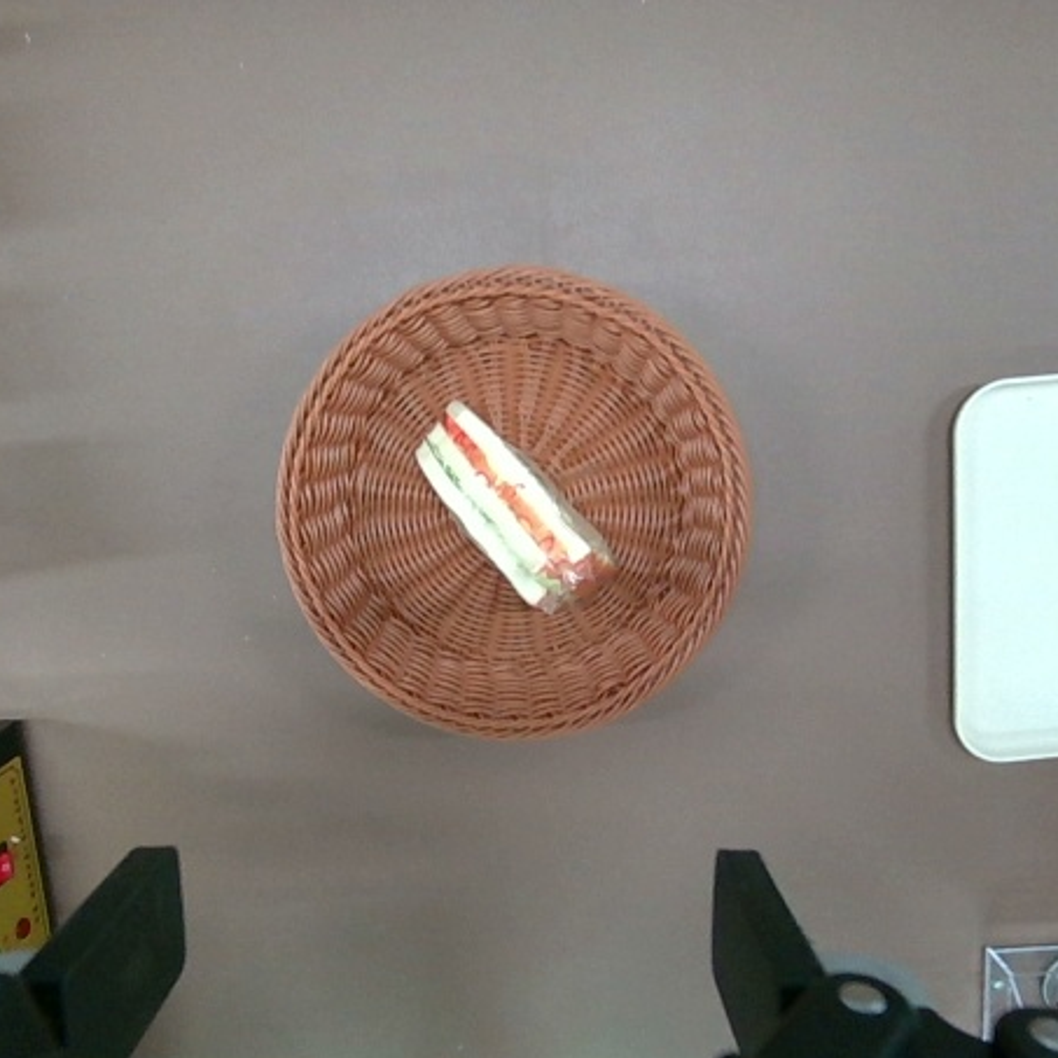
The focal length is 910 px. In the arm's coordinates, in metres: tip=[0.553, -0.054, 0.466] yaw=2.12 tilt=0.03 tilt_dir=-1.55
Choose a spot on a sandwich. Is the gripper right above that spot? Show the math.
Sandwich: at (512, 510)
Where the gripper would land: (512, 574)
Offset right in the image ≈ -0.001 m
Offset up in the image ≈ 0.033 m
Image right, in the arm's axes = (cos(yaw), sin(yaw)) = (cos(2.12), sin(2.12)) = (-0.522, 0.853)
Image up, in the arm's axes = (-sin(yaw), cos(yaw)) = (-0.853, -0.522)
Move = offset right × image right + offset up × image up = -0.001 × (-0.522, 0.853) + 0.033 × (-0.853, -0.522) = (-0.028, -0.018) m
Target = tip + move = (0.553, -0.054) + (-0.028, -0.018) = (0.525, -0.072) m
Length of the move = √((-0.028)² + (-0.018)²) = 0.033 m
Lined up (within 0.02 m)? 0.033 ≥ 0.02, so no
